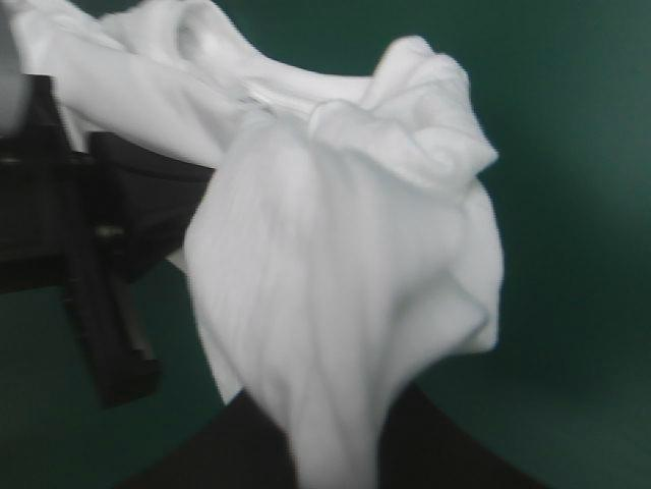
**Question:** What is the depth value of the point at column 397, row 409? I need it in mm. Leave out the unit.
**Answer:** 80

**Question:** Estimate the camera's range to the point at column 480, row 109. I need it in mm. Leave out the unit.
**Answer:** 186

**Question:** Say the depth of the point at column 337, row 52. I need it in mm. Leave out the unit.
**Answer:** 223

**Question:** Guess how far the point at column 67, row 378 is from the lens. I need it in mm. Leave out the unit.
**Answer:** 358

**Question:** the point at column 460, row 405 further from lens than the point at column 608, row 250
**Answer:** yes

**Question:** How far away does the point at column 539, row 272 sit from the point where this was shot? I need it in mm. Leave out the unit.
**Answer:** 175

